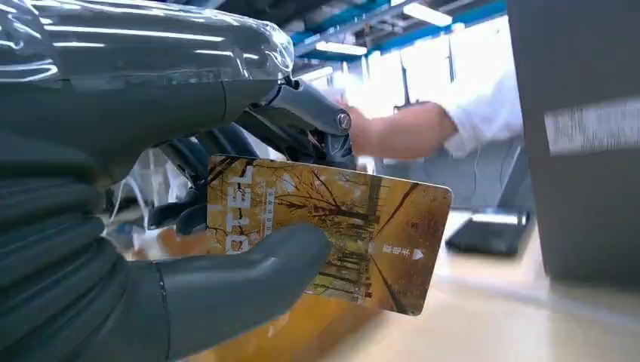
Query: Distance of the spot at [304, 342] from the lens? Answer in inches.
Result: 9.7
